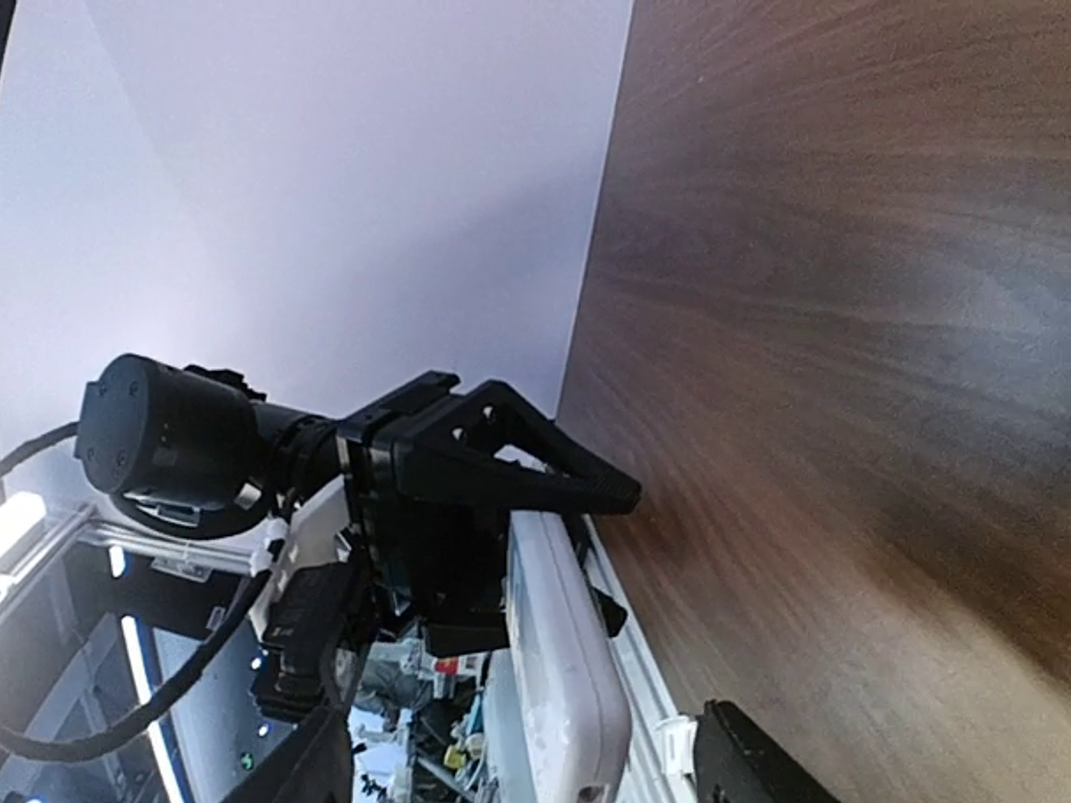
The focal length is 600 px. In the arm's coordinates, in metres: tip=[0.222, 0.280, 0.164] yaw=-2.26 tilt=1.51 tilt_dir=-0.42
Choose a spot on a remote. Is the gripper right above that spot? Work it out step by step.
Remote: at (561, 680)
Spot straight below the gripper: (1040, 693)
Error right in the image ≈ -0.017 m
Error up in the image ≈ 0.021 m
Image right, in the arm's axes = (cos(yaw), sin(yaw)) = (cos(-2.26), sin(-2.26)) = (-0.636, -0.772)
Image up, in the arm's axes = (-sin(yaw), cos(yaw)) = (0.772, -0.636)
Move = error right × image right + error up × image up = -0.017 × (-0.636, -0.772) + 0.021 × (0.772, -0.636) = (0.027, 0.000) m
Target = tip + move = (0.222, 0.280) + (0.027, 0.000) = (0.249, 0.280) m
Length of the move = √(0.027² + 0.000²) = 0.027 m
Lined up (within 0.02 m)? 0.027 ≥ 0.02, so no
